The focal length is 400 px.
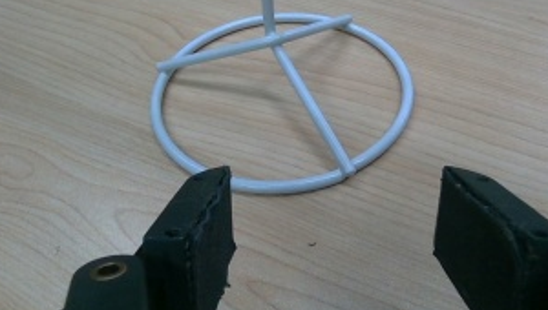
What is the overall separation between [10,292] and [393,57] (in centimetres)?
20.6

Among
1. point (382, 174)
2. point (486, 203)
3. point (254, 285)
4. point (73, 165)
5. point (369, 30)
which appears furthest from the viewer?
point (369, 30)

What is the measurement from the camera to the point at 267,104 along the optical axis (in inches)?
8.19

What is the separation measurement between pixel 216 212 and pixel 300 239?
7.8 cm

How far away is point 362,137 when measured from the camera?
187 millimetres

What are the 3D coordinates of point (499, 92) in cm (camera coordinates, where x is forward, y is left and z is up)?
(19.7, -11.6, 3.2)

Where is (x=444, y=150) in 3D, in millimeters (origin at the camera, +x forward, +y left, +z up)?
(177, -78, 2)

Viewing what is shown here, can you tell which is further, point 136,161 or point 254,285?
point 136,161

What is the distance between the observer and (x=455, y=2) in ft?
0.830

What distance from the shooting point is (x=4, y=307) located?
15.2 cm

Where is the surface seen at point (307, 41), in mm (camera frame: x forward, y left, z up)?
(240, -21, 68)

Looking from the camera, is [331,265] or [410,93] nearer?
[331,265]

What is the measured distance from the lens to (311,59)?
0.751 ft

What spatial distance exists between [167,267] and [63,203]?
0.437 ft

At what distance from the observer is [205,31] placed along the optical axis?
25.7cm

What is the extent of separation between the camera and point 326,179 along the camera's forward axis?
0.169 m

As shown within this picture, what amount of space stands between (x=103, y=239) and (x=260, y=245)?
0.065 m

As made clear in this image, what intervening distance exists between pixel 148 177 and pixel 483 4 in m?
0.229

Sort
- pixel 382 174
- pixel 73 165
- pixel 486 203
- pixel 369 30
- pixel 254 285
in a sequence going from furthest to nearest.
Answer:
1. pixel 369 30
2. pixel 73 165
3. pixel 382 174
4. pixel 254 285
5. pixel 486 203

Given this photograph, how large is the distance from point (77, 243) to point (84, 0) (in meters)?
0.204

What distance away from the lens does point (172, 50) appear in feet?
0.812

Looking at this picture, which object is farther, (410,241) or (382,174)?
(382,174)

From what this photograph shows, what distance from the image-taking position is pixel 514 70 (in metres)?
0.207
